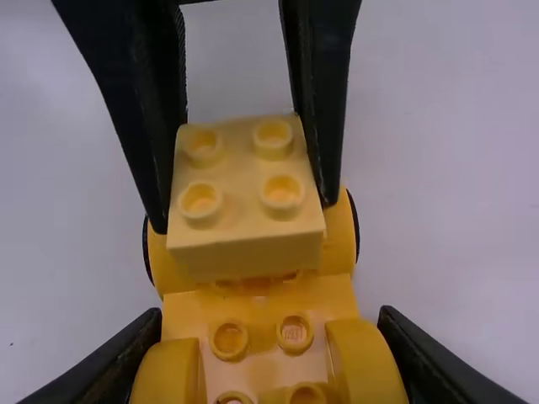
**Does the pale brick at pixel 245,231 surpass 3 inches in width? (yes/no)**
No

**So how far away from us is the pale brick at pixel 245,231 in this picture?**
2.7 inches

